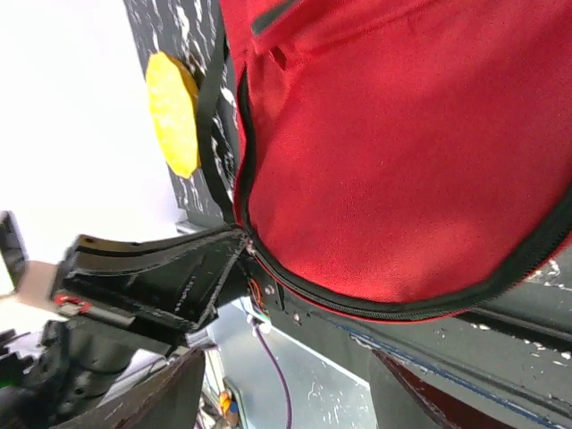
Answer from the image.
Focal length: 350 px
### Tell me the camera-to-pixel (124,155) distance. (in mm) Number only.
709

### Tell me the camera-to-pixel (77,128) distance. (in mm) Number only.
647

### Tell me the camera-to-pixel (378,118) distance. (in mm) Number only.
223

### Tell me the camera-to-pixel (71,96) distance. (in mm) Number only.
628

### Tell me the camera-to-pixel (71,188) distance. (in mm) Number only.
671

